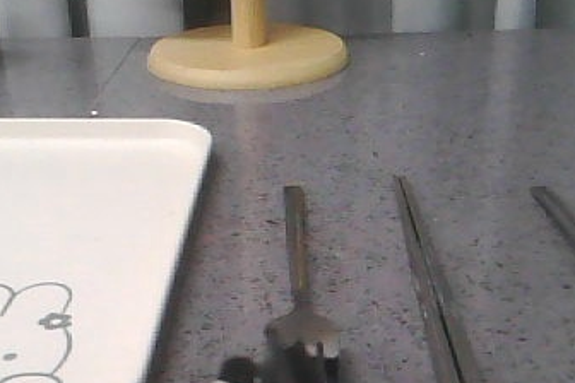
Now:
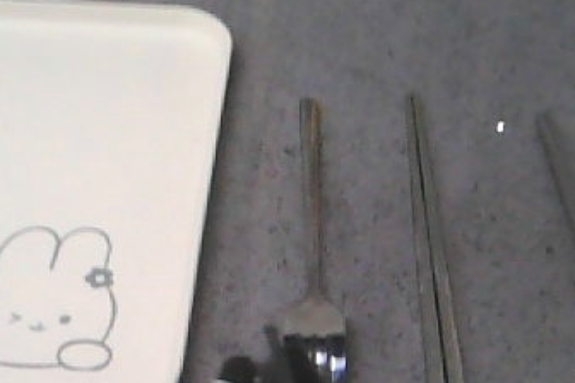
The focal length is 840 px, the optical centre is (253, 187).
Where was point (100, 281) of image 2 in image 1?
[55, 324]
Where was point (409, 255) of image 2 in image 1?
[409, 295]
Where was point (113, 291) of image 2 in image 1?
[70, 331]
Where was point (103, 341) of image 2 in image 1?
[52, 373]
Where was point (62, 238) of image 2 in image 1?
[17, 291]
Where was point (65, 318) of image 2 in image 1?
[11, 356]
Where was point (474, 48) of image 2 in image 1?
[460, 147]
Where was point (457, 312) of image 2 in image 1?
[470, 339]
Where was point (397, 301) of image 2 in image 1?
[399, 333]
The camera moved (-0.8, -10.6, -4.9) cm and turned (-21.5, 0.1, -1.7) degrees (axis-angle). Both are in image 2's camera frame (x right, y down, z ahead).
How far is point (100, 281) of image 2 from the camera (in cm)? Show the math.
Same point in image 1: (55, 324)
Lens distortion: small
With the camera's turn undone = (55, 324) rotated by (21.5, -0.1, 1.7) degrees = (52, -1)
Parallax in y = -1 - 281 = -282 px
Pixels from centre = -1 - 187 = -188 px
Depth = (focal length * move down - pixels from centre * move ahead) / parallax = (840 * (-10.6) - (-188) * (-4.9)) / (-282) = (-8904 - 921.2) / (-282) = -9825.2 / (-282) = 34.8 cm
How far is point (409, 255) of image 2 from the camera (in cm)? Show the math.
Same point in image 1: (409, 295)
Lens distortion: small
With the camera's turn undone = (409, 295) rotated by (21.5, -0.1, 1.7) degrees = (412, -20)
Parallax in y = -20 - 255 = -275 px
Pixels from centre = -20 - 187 = -207 px
Depth = (focal length * move down - pixels from centre * move ahead) / parallax = (840 * (-10.6) - (-207) * (-4.9)) / (-275) = (-8904 - 1014.3) / (-275) = -9918.3 / (-275) = 36.1 cm
